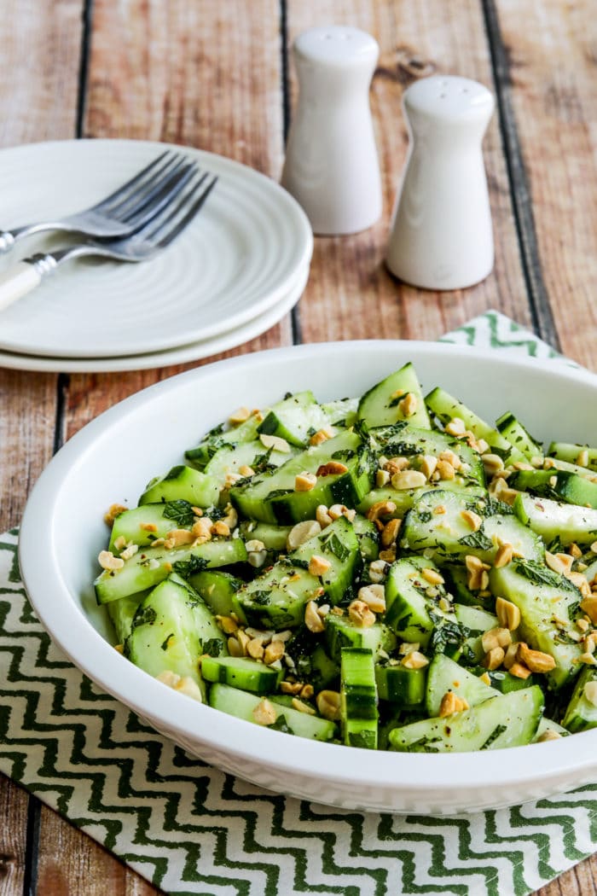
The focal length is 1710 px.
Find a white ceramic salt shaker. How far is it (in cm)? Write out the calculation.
Location: (444, 189)
Opposite edges: (438, 288), (449, 77)
Span in the image = √((449 − 438)² + (288 − 77)²) = 211 px
Physical span ≈ 9.6 cm
Depth = focal length × physical span ÷ span in the image = 1710 × 9.6 ÷ 211 = 77.8 cm
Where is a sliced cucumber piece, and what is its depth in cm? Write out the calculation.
Location: (476, 727)
Opposite edges: (391, 747), (542, 711)
Span in the image = √((542 − 391)² + (747 − 711)²) = 155 px
Physical span ≈ 4.8 cm
Depth = focal length × physical span ÷ span in the image = 1710 × 4.8 ÷ 155 = 53.0 cm
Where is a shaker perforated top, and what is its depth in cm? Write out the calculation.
Location: (337, 46)
Opposite edges: (294, 43), (379, 49)
Span in the image = √((379 − 294)² + (49 − 43)²) = 85 px
Physical span ≈ 3.9 cm
Depth = focal length × physical span ÷ span in the image = 1710 × 3.9 ÷ 85 = 78.5 cm
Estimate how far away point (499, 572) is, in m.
0.56
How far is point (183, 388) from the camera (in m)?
0.62
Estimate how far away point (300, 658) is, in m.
0.55
